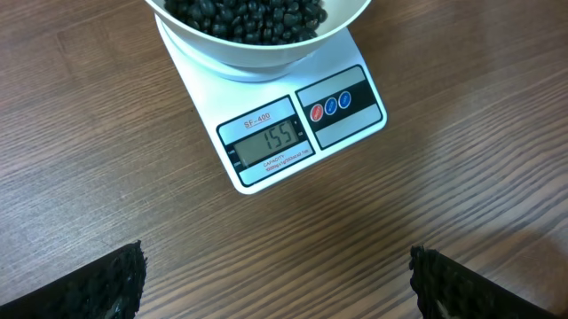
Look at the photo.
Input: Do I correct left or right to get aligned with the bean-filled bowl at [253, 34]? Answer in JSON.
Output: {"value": "left"}
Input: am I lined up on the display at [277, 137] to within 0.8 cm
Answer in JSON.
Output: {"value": false}
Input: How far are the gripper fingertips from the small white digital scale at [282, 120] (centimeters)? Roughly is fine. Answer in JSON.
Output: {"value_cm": 16}
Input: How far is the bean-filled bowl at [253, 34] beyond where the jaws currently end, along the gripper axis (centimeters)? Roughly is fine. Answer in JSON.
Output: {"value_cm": 15}
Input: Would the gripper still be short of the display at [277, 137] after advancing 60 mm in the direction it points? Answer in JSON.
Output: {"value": true}
